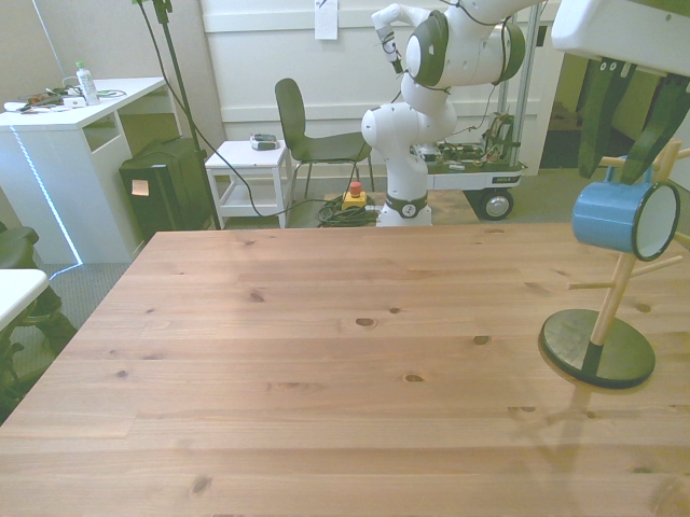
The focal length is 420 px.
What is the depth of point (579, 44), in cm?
34.9
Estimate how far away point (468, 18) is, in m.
0.692
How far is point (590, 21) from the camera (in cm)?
33.8
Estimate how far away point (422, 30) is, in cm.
72.6
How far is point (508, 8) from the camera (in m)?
0.626
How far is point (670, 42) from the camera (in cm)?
35.4
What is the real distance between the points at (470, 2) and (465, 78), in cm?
12.5
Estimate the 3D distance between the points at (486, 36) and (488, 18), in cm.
4.9
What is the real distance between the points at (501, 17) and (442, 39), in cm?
9.5
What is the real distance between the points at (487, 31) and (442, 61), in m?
0.086
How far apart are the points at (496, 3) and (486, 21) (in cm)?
5.8
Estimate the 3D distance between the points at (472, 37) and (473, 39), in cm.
0.4
